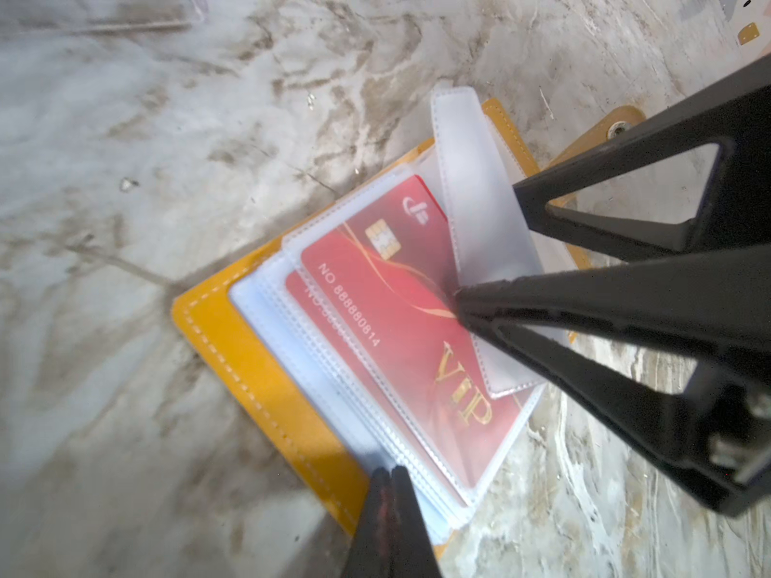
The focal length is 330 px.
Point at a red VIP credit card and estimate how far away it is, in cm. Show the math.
Pixel: (380, 266)
Opposite edges: (345, 221), (501, 444)
Size in pixels = sqrt((501 - 345)^2 + (444 - 221)^2) = 272 px
Real size: about 8.4 cm
Depth = focal length * real size / size in pixels = 330 * 8.4 / 272 = 10.2 cm
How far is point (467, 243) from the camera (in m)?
0.112
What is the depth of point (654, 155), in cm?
9.7
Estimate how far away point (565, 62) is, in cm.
20.7
